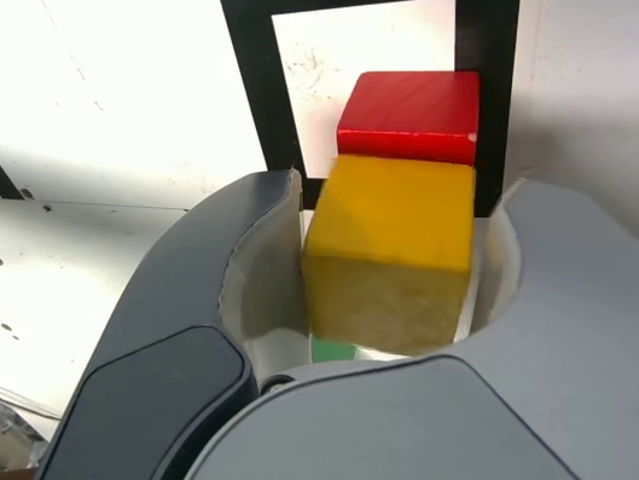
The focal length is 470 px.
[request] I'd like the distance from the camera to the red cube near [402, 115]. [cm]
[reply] 14.2 centimetres.
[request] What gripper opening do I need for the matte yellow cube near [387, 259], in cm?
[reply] 3.9 centimetres.
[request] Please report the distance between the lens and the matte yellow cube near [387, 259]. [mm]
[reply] 112 millimetres.
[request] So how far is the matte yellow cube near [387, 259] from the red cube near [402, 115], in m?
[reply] 0.052 metres.
